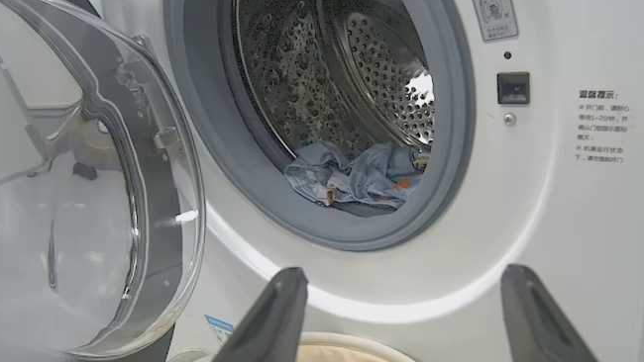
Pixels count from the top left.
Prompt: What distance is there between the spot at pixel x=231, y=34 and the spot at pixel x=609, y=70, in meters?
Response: 0.41

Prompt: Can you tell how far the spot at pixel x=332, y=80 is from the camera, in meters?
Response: 0.77

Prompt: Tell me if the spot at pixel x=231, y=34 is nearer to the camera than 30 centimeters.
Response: no

